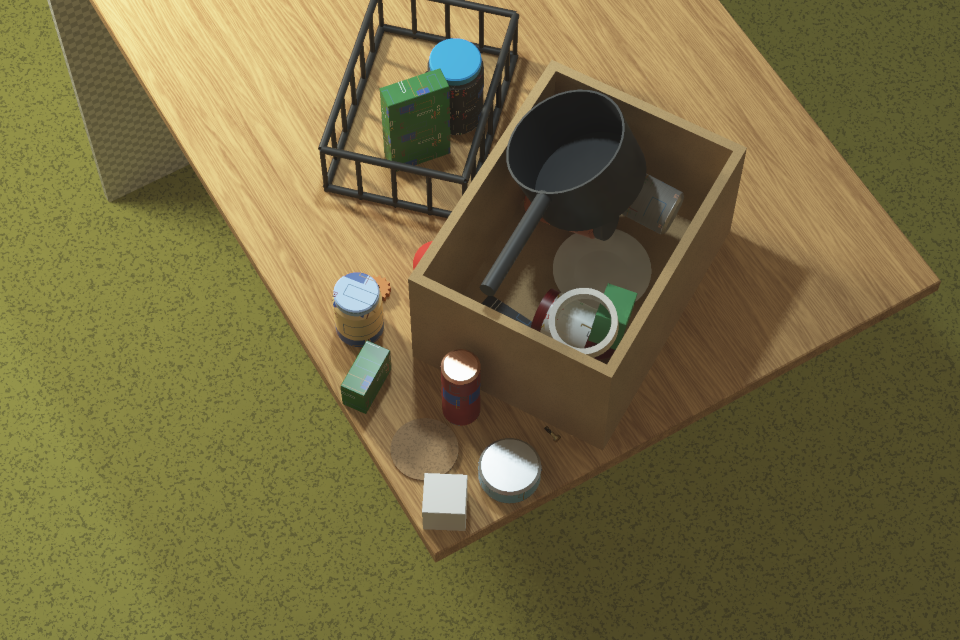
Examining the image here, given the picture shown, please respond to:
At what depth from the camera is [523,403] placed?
9.562ft

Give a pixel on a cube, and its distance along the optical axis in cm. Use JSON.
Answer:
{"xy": [445, 502], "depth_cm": 280.8}

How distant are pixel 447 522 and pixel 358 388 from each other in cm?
22.3

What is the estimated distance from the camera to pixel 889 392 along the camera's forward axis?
4005 millimetres

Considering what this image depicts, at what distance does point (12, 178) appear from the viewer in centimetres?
423.2

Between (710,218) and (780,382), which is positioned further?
(780,382)

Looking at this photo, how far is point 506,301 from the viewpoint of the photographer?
118.69 inches

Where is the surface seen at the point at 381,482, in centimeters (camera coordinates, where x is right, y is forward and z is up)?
(-18.2, 391.7, -30.0)

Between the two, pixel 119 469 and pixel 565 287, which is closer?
pixel 565 287

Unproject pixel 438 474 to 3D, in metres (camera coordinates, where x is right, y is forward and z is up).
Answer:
(-0.055, 2.827, -0.206)

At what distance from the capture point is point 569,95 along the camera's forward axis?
2.893m

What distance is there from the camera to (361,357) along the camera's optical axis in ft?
9.553

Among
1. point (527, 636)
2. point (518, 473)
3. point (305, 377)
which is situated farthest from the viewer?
point (305, 377)

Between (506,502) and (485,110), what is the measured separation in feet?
1.879

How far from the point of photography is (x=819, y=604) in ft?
12.478

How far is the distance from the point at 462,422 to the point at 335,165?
18.05 inches

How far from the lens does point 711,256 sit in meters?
3.020

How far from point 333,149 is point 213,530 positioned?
1105 mm
